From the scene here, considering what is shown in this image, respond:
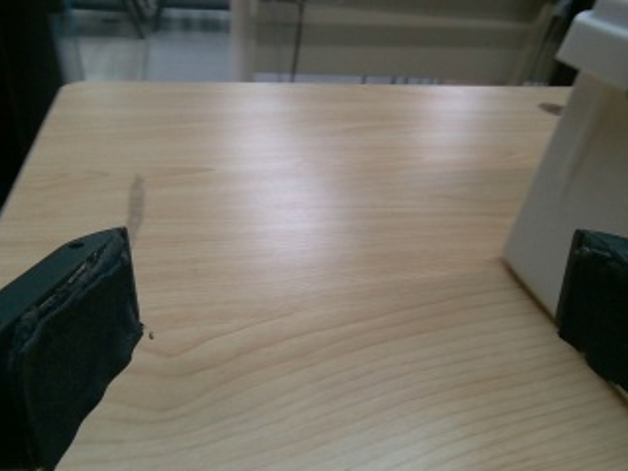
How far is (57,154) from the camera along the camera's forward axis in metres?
0.302

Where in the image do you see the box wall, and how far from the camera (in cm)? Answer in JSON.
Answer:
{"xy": [611, 156], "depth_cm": 18.5}

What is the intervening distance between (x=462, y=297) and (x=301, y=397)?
4.25 inches

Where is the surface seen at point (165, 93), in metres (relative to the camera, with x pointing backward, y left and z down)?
(-0.415, 0.146, -0.140)

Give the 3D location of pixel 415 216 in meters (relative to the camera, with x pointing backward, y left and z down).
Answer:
(-0.289, -0.068, -0.013)

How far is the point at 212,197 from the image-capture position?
0.915 feet

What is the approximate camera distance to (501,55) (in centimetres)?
171.5

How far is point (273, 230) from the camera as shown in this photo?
25.8cm

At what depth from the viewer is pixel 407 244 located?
0.864ft

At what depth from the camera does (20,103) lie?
3.785 feet

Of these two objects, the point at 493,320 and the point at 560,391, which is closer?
the point at 560,391

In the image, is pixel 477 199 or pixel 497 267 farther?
pixel 477 199

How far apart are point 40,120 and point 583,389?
1.448m

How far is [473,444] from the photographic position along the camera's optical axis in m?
0.165

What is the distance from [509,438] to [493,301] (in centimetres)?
7.9

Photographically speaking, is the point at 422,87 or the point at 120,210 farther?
the point at 422,87

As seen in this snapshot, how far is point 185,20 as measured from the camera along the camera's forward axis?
322.3 centimetres
